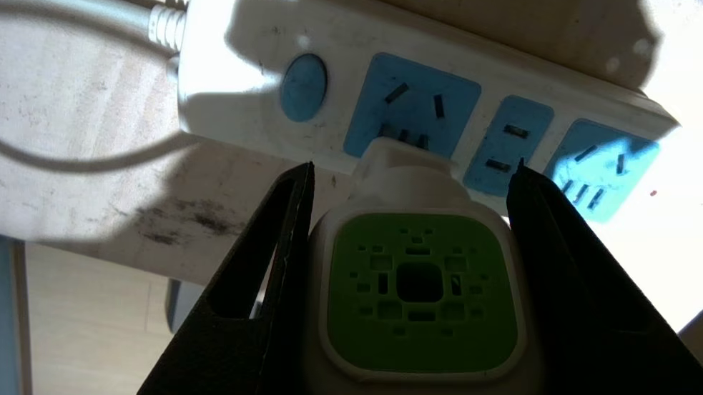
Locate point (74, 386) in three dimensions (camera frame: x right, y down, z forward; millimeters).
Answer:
(-849, 579, 1454)

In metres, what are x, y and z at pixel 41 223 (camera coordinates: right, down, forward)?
(-0.129, 0.011, 0.199)

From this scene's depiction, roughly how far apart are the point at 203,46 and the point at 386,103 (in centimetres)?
6.0

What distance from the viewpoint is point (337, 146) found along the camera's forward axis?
158 mm

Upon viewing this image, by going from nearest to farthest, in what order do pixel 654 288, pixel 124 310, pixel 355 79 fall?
pixel 355 79, pixel 654 288, pixel 124 310

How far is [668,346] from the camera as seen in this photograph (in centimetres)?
6.9

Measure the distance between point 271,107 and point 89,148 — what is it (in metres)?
0.08

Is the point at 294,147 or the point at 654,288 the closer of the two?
the point at 294,147

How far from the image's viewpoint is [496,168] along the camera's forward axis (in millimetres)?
162

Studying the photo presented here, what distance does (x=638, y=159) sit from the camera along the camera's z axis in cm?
16.3

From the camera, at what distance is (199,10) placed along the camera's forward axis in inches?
5.53

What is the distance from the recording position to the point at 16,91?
0.17 m

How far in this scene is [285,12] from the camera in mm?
141

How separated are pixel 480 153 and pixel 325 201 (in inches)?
2.57

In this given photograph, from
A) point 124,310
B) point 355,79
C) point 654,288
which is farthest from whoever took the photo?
point 124,310

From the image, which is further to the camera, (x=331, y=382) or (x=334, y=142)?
(x=334, y=142)

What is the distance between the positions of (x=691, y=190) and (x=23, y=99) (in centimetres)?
26.2

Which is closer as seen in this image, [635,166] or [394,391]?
[394,391]

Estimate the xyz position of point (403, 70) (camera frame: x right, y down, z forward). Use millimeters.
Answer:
(17, -41, 148)

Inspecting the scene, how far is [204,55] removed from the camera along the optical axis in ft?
0.48

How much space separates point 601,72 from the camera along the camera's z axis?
16.6 centimetres

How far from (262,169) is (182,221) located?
0.04 meters

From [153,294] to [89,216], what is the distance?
119.5 centimetres
